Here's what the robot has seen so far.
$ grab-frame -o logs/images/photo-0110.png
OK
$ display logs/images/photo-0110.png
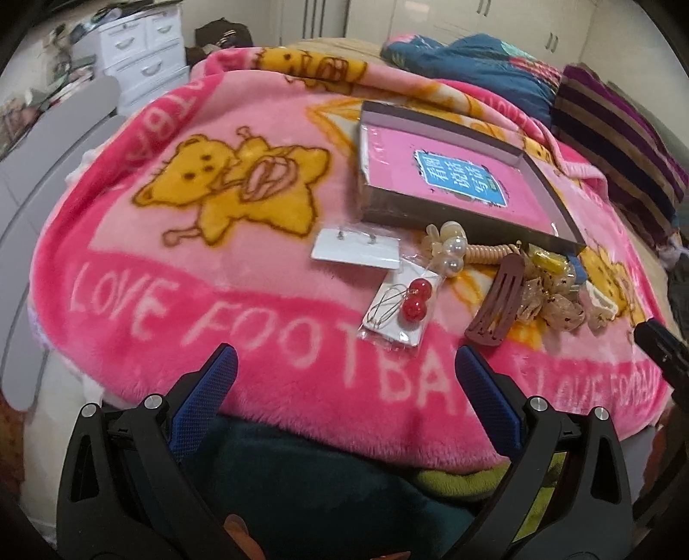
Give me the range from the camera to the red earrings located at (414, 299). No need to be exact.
17 centimetres.
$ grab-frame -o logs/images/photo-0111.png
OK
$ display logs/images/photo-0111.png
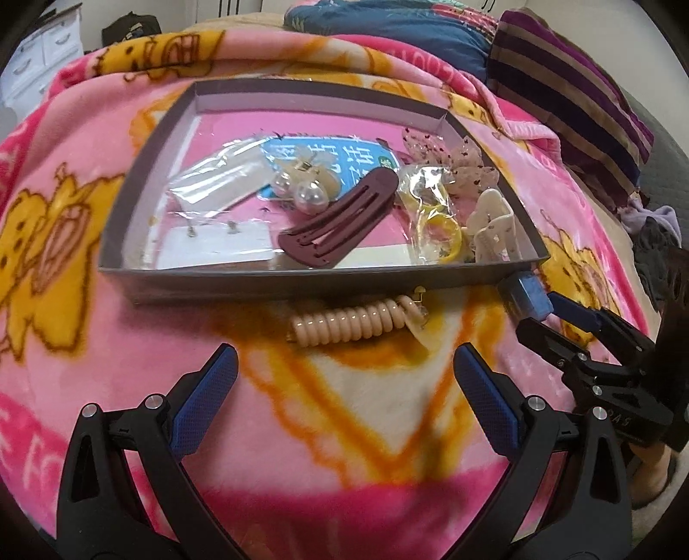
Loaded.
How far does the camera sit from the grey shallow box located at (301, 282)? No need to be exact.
12 centimetres.
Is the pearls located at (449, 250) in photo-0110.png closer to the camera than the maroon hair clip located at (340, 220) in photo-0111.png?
No.
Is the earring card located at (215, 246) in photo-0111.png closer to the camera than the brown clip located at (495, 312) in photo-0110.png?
Yes.
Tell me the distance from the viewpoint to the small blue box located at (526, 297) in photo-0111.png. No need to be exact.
16 centimetres.
